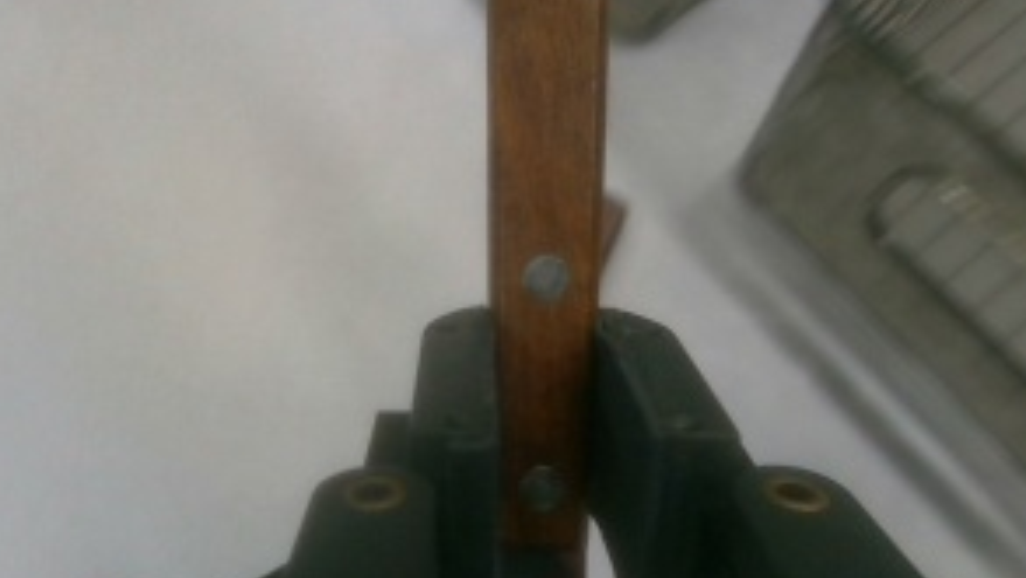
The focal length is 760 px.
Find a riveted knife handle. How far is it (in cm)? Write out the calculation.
Position in the image: (544, 124)
Endpoints: (491, 222), (600, 222)
Size in pixels = 600 - 491 = 109 px
True size ≈ 1.2 cm
Depth = focal length × true size / size in pixels = 760 × 1.2 / 109 = 8.4 cm
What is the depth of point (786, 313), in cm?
20.0
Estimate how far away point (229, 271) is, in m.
0.213
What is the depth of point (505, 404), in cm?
9.0
